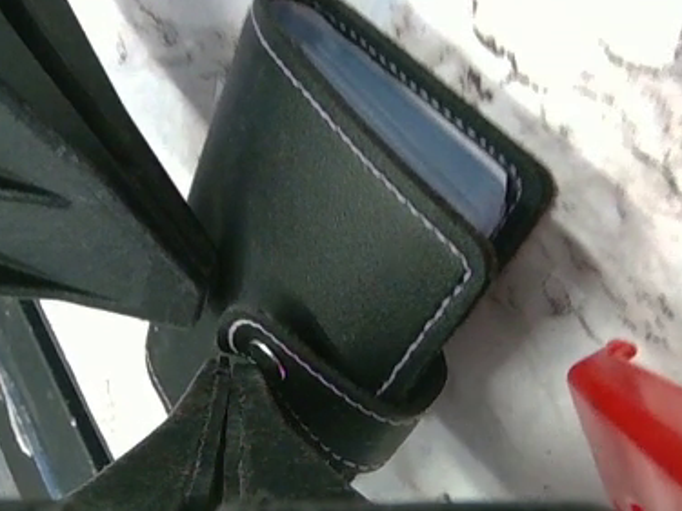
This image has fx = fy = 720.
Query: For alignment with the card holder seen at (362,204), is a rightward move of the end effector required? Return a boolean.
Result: True
